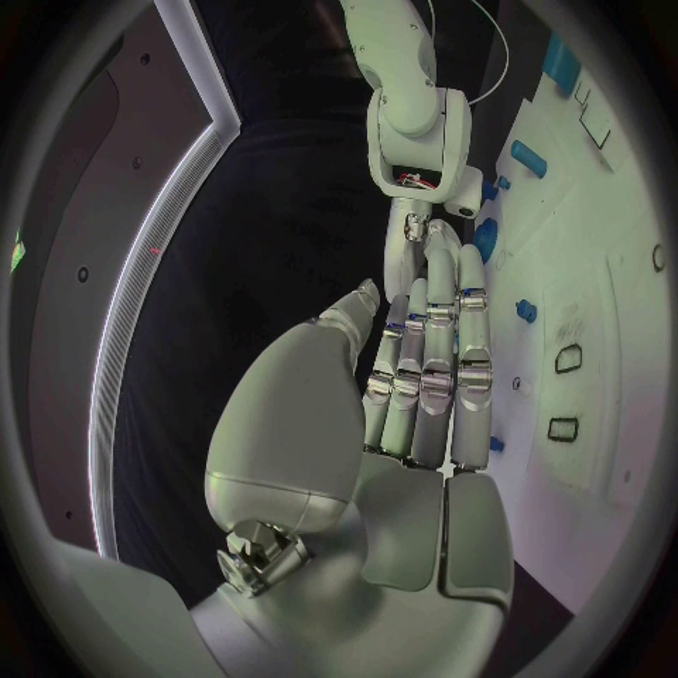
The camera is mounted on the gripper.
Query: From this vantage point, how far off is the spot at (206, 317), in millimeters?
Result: 749 millimeters.
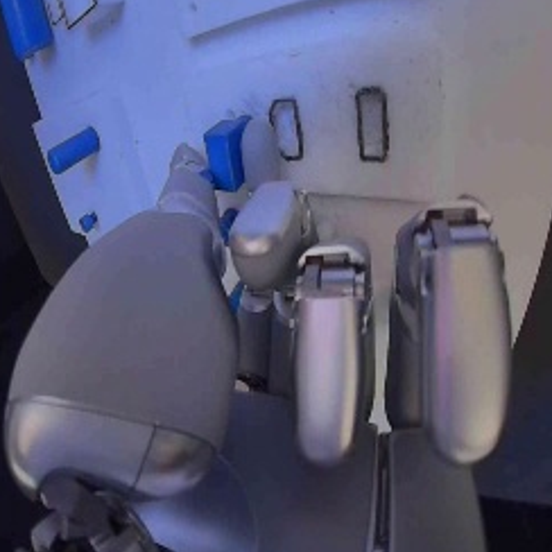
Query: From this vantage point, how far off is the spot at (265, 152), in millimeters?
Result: 126 millimeters.
